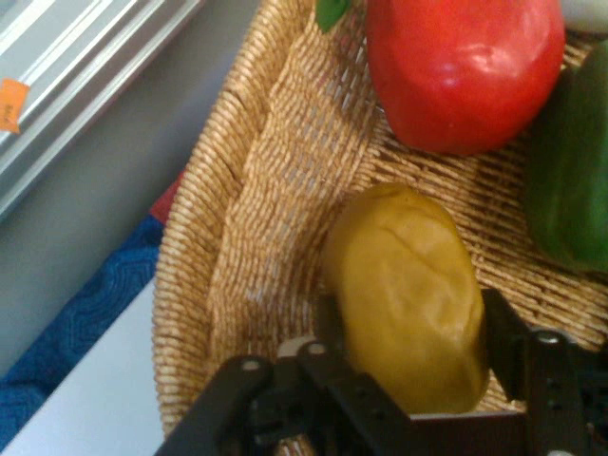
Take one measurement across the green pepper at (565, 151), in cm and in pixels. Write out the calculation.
Actual span ≈ 7.1 cm
Edges: (565, 70), (565, 267)
Span in the image = 267 - 70 = 197 px
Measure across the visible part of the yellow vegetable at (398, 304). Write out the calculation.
Actual span ≈ 4.2 cm
Edges: (341, 321), (476, 283)
Span in the image = √((476 - 341)² + (321 - 283)²) = 140 px
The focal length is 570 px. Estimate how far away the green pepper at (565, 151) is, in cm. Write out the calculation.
Depth = focal length × actual span / span in the image = 570 × 7.1 / 197 = 20.5 cm
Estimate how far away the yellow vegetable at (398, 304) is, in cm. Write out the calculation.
Depth = focal length × actual span / span in the image = 570 × 4.2 / 140 = 17.1 cm
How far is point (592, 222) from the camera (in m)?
0.187
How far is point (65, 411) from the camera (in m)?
0.251
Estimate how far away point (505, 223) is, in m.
0.239
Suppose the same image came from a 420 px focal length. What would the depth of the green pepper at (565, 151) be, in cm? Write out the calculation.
Depth = focal length × actual span / span in the image = 420 × 7.1 / 197 = 15.1 cm
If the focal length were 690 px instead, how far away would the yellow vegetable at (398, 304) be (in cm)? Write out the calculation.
Depth = focal length × actual span / span in the image = 690 × 4.2 / 140 = 20.7 cm
